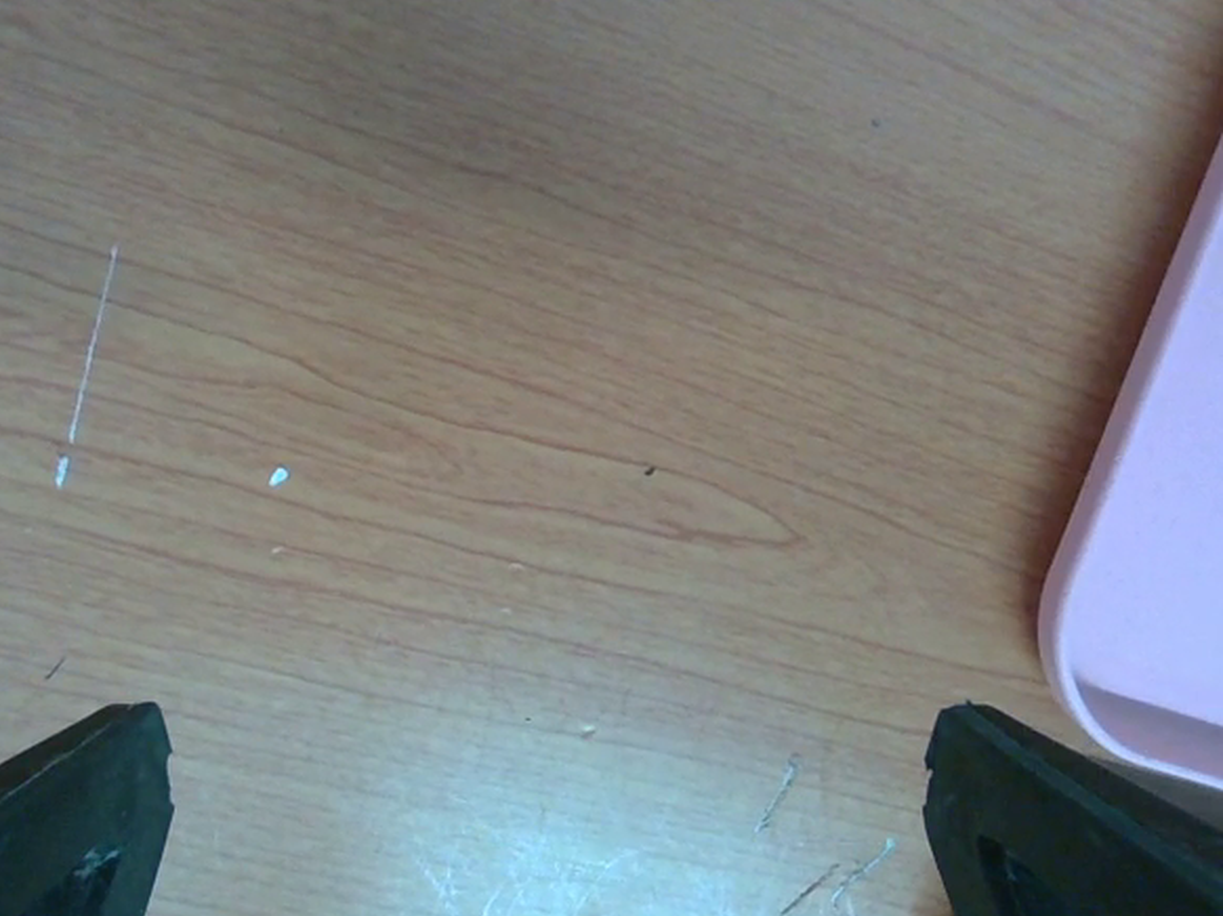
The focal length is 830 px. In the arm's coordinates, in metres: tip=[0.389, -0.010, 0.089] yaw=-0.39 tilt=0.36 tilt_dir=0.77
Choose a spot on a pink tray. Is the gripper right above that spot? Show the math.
Pink tray: pixel (1131, 601)
Where the gripper would land: (493, 591)
Error right in the picture ≈ 0.146 m
Error up in the picture ≈ -0.008 m
Picture right, in the arm's axes = (cos(yaw), sin(yaw)) = (cos(-0.39), sin(-0.39)) = (0.925, -0.380)
Picture up, in the arm's axes = (-sin(yaw), cos(yaw)) = (0.380, 0.925)
Move = error right * picture right + error up * picture up = 0.146 * (0.925, -0.380) + (-0.008) * (0.380, 0.925) = (0.132, -0.063) m
Goal = tip + move = (0.389, -0.010) + (0.132, -0.063) = (0.521, -0.073) m
Length of the move = sqrt(0.132^2 + (-0.063)^2) = 0.146 m
Lined up (within 0.02 m)? 0.146 >= 0.02, so no
